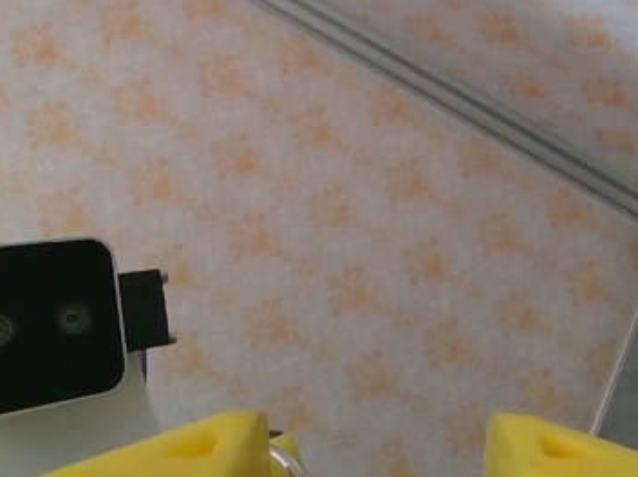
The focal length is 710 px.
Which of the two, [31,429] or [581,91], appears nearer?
[31,429]

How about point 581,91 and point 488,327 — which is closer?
point 581,91

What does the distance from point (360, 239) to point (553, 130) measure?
0.260m

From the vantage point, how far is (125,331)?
198mm

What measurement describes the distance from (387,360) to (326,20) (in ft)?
1.272

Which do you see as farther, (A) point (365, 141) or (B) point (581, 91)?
(A) point (365, 141)

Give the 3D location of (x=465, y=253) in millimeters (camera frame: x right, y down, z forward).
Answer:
(169, 17, 807)

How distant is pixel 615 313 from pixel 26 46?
732mm

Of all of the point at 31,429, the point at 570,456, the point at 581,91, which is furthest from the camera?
the point at 581,91

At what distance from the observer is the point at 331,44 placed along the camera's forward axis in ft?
2.641

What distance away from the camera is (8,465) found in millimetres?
184

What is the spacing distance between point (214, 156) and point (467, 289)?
0.321m

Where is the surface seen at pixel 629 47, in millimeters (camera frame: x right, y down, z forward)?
(276, -169, 593)

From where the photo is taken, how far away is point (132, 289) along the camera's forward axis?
0.664 ft

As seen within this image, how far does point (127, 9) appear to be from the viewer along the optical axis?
2.579 feet

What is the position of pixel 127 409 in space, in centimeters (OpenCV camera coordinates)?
(-5.0, 4.5, 19.5)

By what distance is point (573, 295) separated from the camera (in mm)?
819

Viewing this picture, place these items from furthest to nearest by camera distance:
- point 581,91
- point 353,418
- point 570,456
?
1. point 353,418
2. point 581,91
3. point 570,456

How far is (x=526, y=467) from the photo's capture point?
0.242 feet

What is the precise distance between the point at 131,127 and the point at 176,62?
0.290 ft

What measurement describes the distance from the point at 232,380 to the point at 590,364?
408mm

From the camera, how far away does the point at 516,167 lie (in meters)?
0.825

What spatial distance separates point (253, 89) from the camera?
2.607 feet
